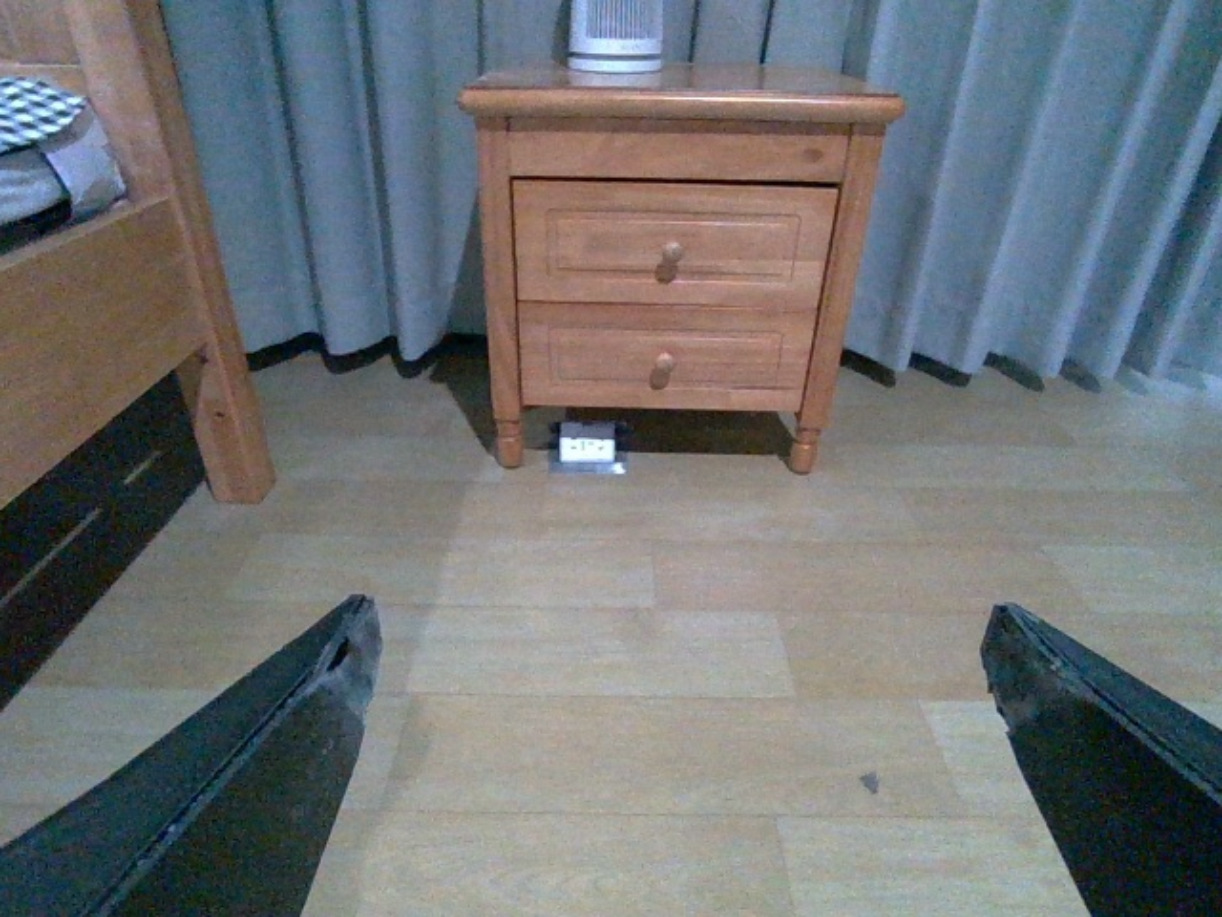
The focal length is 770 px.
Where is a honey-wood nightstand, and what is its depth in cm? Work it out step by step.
Position in the image: (676, 214)
Opposite edges: (486, 264), (856, 271)
Apparent size = √((856 − 486)² + (271 − 264)²) = 370 px
Physical size ≈ 43.2 cm
Distance from the camera = focal length × physical size ÷ apparent size = 770 × 43.2 ÷ 370 = 89.9 cm
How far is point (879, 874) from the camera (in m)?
0.591
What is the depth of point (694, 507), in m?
1.020
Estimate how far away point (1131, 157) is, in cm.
108.5
